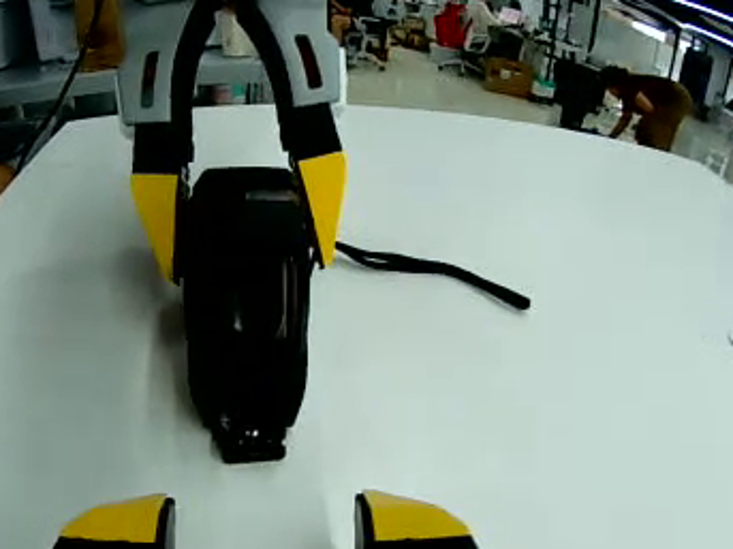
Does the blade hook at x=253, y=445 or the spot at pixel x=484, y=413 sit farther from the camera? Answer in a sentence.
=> The farther one is the spot at pixel x=484, y=413.
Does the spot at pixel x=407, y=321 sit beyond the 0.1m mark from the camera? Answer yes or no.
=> yes
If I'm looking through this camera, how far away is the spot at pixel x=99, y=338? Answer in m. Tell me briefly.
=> Somewhere near 0.185m.
